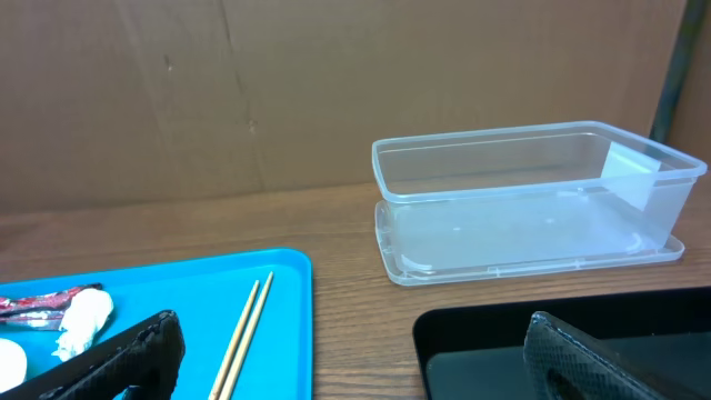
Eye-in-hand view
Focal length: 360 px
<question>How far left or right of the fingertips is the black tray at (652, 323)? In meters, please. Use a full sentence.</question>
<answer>To line the gripper up with the black tray at (652, 323), it needs to move 0.248 meters to the right.</answer>
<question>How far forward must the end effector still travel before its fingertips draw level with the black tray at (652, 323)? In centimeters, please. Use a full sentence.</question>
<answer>Looking down the gripper's axis, the fingertips are behind the black tray at (652, 323) by 15.6 centimeters.</answer>
